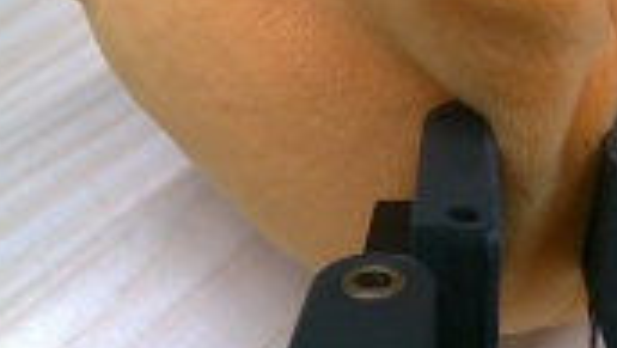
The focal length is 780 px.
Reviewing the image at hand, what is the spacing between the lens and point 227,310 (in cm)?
16.5

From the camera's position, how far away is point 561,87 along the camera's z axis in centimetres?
8.4

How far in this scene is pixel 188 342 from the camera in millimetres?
163

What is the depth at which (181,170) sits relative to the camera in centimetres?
18.6

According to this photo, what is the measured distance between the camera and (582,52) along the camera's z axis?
0.081 m

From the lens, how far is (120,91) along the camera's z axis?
201 millimetres

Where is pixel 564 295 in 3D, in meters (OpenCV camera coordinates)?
(0.037, 0.018, 0.109)

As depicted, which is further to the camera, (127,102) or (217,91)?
(127,102)

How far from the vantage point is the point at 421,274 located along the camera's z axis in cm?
7.1

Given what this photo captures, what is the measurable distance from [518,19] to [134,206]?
0.393 feet

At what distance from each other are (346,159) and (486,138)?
0.076 ft

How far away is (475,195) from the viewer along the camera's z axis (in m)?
0.078

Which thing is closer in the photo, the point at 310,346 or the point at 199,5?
the point at 310,346

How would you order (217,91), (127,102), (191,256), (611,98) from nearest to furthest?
(611,98), (217,91), (191,256), (127,102)

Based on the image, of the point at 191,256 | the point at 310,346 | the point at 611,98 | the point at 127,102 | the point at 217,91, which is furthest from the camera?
the point at 127,102

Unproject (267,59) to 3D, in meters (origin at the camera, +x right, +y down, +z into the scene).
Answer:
(-0.005, -0.015, 0.102)

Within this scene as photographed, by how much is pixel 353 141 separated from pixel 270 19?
0.061 feet

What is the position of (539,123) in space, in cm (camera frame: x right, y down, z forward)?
(2.7, -0.6, 8.7)

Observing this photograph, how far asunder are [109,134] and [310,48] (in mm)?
105

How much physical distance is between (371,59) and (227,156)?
3.2 cm

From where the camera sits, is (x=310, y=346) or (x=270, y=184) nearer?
(x=310, y=346)

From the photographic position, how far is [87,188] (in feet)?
0.610
